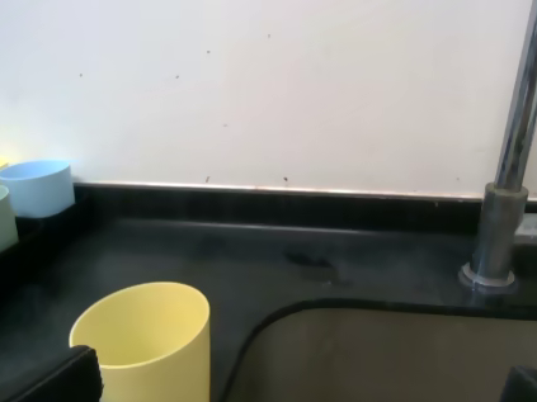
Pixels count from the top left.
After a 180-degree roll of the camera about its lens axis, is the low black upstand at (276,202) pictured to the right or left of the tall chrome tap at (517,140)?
right
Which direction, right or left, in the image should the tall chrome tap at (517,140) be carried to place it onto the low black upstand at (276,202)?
left
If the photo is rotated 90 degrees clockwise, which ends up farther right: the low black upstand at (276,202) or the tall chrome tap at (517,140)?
the tall chrome tap
